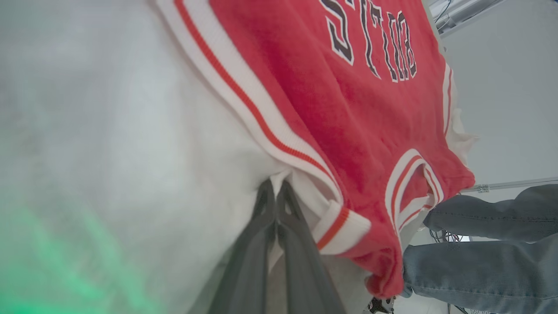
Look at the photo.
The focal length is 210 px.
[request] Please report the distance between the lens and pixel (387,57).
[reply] About 18.4 cm.
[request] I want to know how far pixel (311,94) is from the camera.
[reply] 10.4 cm or so.
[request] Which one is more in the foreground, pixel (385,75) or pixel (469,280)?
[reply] Pretty sure it's pixel (385,75).
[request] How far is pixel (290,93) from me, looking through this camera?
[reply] Looks like 10.4 cm.
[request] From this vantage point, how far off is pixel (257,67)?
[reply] Estimated at 9.4 cm.
